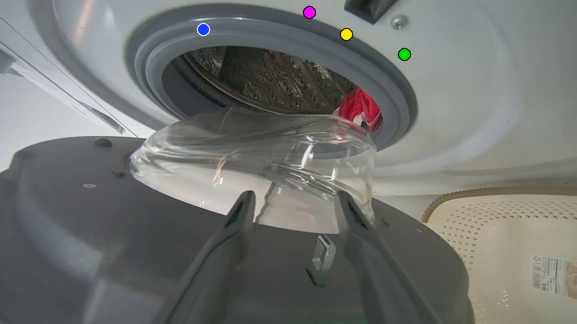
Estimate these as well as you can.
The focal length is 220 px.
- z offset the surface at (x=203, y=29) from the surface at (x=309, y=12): 1.1 inches
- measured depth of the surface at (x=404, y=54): 6.0 inches
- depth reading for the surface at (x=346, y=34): 5.6 inches
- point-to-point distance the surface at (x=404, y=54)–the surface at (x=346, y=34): 1.8 inches
